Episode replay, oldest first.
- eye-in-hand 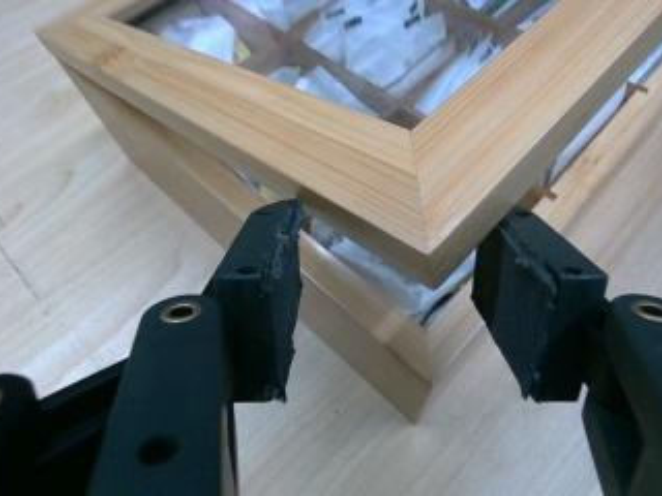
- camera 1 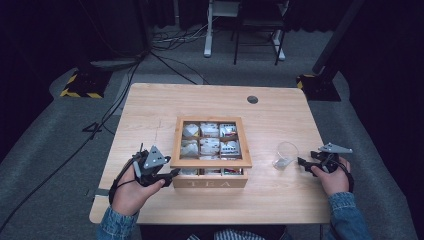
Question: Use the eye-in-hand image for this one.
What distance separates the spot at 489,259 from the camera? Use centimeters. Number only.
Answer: 9.7

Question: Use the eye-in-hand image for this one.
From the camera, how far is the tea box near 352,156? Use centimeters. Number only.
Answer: 10.7

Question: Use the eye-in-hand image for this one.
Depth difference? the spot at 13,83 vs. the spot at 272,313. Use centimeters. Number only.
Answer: 24.8

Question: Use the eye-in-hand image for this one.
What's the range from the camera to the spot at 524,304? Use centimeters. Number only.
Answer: 8.3

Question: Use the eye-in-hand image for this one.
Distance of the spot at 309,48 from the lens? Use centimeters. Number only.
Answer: 20.3

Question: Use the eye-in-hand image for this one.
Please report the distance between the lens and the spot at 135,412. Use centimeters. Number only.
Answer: 5.7

